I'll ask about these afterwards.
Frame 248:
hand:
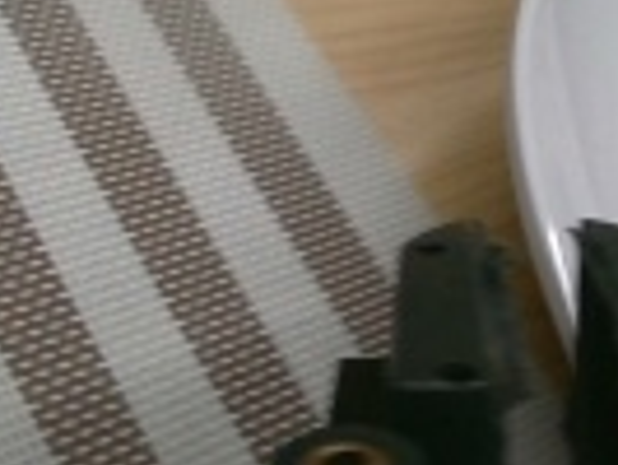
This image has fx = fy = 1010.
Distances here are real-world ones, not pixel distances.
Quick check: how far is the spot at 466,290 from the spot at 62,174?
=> roughly 7.9 centimetres
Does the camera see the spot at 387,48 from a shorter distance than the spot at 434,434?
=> no
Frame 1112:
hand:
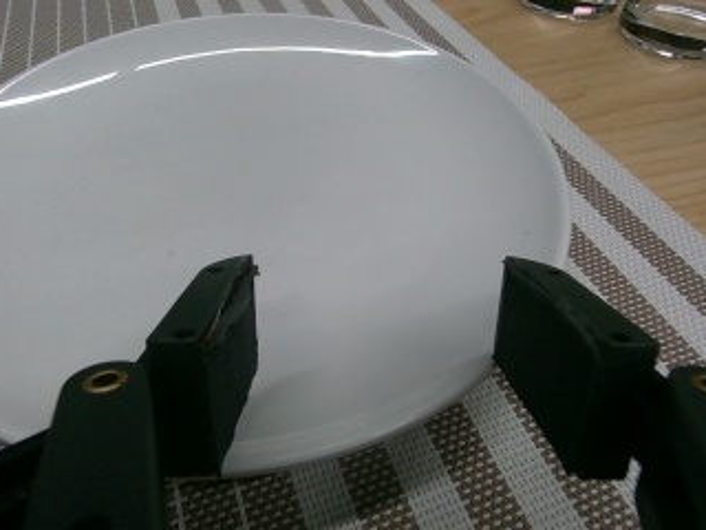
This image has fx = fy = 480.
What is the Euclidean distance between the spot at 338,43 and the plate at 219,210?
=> roughly 10.4 centimetres
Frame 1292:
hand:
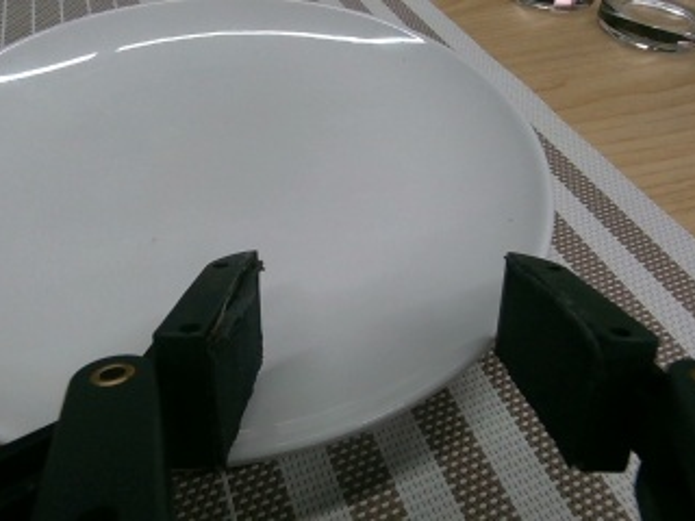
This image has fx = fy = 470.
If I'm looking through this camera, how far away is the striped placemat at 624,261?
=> roughly 15.1 centimetres
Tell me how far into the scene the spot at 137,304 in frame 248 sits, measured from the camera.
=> roughly 14.4 centimetres
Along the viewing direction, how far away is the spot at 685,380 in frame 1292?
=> roughly 6.4 centimetres
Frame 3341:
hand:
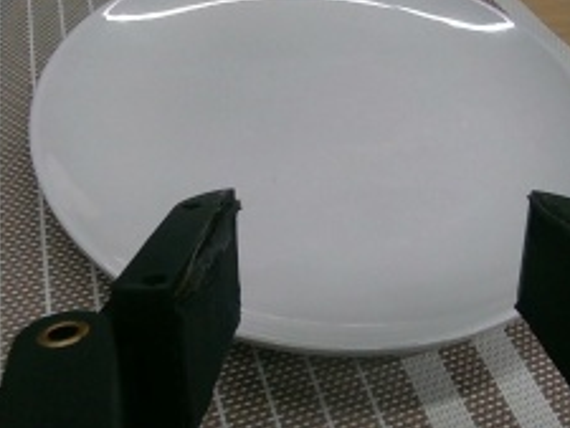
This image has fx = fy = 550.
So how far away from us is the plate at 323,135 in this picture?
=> roughly 20.2 centimetres
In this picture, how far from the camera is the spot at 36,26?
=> roughly 24.3 centimetres
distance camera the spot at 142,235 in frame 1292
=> roughly 13.8 centimetres
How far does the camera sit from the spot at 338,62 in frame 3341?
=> roughly 23.0 centimetres
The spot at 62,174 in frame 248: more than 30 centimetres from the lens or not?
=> no
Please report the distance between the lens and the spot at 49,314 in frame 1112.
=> roughly 12.3 centimetres
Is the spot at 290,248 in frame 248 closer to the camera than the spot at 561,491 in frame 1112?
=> no
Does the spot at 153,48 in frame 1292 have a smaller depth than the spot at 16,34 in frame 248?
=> no
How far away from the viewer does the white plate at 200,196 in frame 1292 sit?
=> roughly 15.0 centimetres
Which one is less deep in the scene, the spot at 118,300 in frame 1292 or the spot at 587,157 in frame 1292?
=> the spot at 118,300 in frame 1292
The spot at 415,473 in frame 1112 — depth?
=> roughly 11.0 centimetres
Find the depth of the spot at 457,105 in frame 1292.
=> roughly 17.9 centimetres
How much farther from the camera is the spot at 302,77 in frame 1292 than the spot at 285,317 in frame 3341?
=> 4.9 centimetres
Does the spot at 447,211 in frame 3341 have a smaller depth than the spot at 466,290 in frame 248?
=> no
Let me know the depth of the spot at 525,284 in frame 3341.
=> roughly 9.8 centimetres
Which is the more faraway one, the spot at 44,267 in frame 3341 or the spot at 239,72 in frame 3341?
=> the spot at 239,72 in frame 3341
